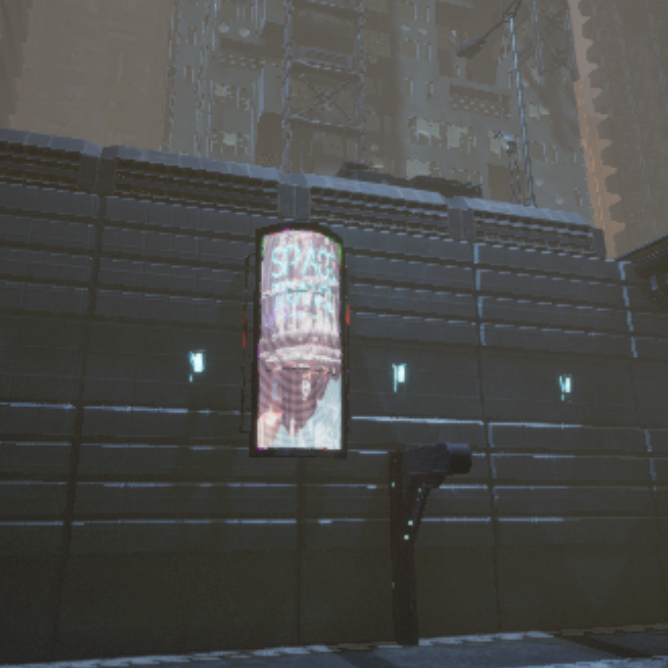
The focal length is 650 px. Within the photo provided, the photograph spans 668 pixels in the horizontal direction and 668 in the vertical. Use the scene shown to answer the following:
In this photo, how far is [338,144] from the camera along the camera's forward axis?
3651cm

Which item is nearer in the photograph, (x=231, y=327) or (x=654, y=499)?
(x=231, y=327)

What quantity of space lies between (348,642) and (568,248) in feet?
49.9

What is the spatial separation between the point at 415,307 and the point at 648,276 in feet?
30.8

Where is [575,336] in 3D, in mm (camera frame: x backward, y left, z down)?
(-22617, -8140, -20)

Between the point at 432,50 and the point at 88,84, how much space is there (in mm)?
42683

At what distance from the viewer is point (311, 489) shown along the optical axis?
60.3 ft

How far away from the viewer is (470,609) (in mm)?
19366

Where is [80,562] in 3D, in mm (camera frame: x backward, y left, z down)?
(-16252, 6259, 5554)

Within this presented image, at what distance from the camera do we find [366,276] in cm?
2047

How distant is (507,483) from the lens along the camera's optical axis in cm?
2069

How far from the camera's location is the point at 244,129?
119 feet

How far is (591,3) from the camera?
63.7 m

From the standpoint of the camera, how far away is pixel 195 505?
1724 cm

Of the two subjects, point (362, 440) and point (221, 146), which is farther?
point (221, 146)

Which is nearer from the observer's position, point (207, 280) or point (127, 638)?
point (127, 638)

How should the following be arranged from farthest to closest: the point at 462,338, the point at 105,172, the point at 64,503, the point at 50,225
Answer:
the point at 462,338
the point at 105,172
the point at 50,225
the point at 64,503

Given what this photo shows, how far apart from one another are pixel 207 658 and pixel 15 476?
21.0ft

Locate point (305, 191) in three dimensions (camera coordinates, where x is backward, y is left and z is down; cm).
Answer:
(-2082, 97, -468)

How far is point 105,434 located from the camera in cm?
1688

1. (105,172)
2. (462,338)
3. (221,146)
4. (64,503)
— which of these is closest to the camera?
(64,503)

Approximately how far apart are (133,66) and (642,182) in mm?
52105

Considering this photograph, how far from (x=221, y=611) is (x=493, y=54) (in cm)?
4358
